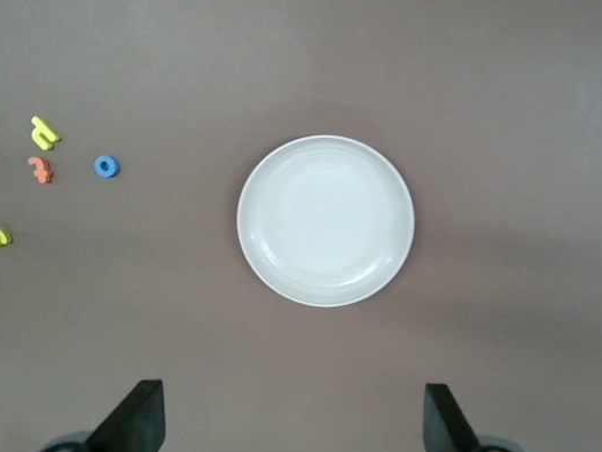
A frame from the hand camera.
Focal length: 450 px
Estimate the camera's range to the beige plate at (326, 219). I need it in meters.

0.515

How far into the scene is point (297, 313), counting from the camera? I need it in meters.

0.553

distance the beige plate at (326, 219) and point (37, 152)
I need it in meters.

0.353

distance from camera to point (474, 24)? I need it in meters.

0.453

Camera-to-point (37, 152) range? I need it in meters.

0.544

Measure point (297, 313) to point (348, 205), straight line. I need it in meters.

0.151

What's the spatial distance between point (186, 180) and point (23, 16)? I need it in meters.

0.249

